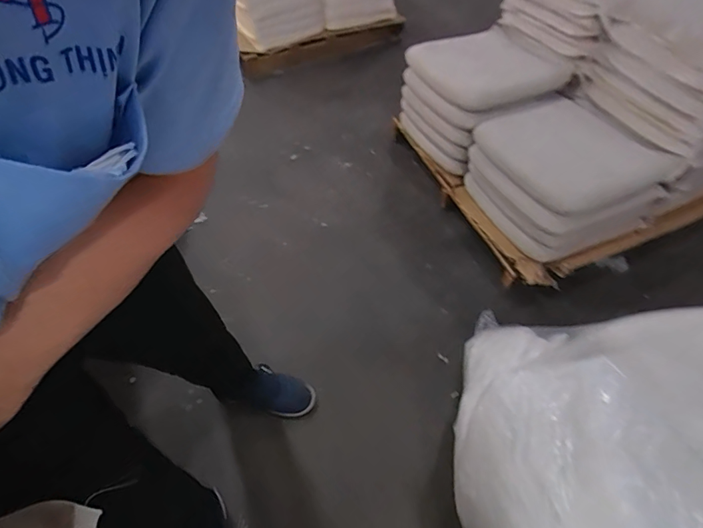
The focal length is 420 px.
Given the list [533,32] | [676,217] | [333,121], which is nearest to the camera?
[676,217]

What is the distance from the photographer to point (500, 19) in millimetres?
1657

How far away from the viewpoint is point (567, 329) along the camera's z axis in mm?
1061

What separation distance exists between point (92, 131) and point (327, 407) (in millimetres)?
1103

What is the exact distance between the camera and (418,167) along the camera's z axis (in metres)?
1.813

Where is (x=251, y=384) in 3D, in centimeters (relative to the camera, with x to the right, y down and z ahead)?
(-27.3, 32.7, 115.4)

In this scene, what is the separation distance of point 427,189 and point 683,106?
0.843m

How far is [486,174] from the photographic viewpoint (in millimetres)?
1364

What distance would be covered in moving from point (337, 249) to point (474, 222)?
19.99 inches

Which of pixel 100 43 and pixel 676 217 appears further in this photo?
pixel 676 217

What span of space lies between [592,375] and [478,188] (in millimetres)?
826

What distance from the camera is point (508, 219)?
1.345 meters

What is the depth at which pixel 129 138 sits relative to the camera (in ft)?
0.737

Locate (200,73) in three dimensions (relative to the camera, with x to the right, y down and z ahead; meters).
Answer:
(-0.094, -0.118, 0.264)

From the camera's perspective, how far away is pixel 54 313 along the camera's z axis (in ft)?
1.042

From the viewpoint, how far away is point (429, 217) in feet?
5.436

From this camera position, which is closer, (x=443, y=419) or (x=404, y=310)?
(x=443, y=419)

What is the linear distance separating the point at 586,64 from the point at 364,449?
1.384 metres

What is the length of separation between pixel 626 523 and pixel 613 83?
1.262m

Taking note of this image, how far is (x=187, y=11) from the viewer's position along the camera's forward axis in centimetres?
22.2

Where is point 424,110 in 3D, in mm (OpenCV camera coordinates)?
(268, -565, 1561)

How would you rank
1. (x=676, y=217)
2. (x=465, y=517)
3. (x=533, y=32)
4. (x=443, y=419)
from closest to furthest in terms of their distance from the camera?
(x=465, y=517) → (x=443, y=419) → (x=676, y=217) → (x=533, y=32)

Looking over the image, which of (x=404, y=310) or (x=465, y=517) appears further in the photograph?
(x=404, y=310)
